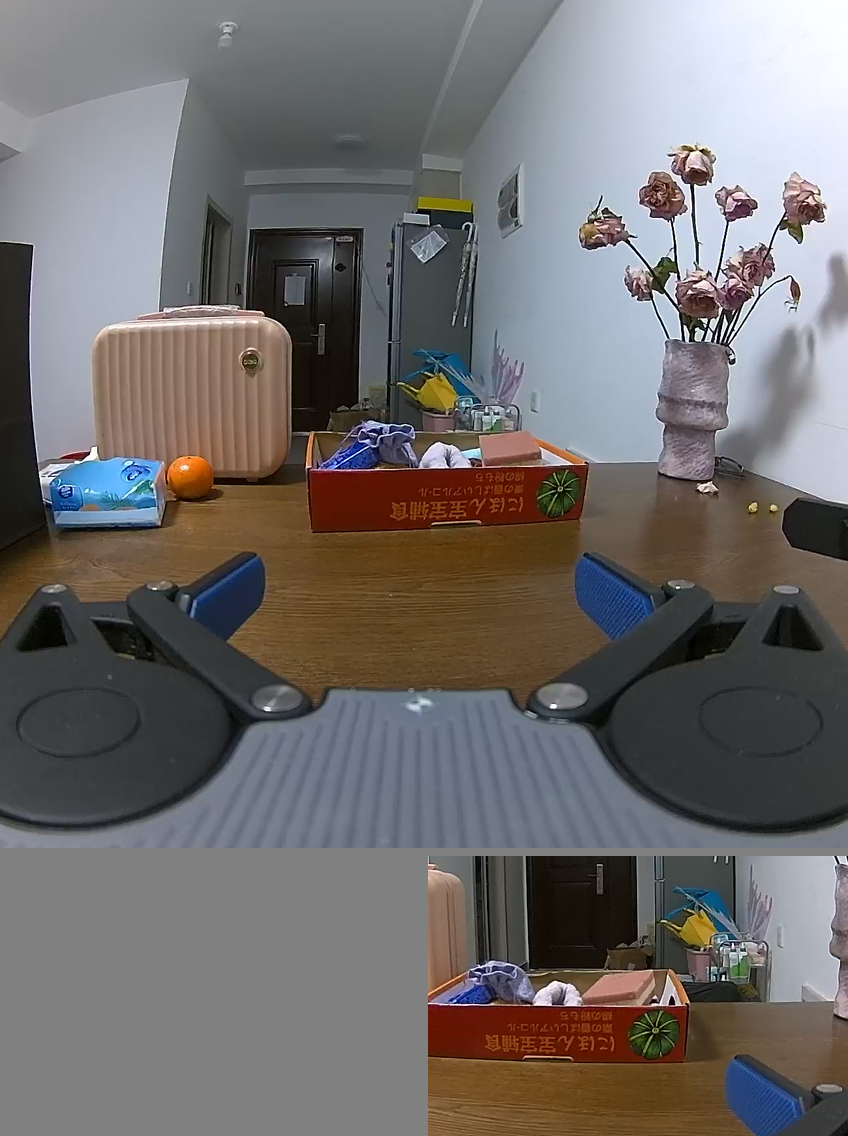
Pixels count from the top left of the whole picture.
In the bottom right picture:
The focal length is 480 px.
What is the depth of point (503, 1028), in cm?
55.7
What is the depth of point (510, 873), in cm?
466.6
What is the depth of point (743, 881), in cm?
284.5
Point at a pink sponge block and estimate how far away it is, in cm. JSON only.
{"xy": [618, 988], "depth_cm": 58.3}
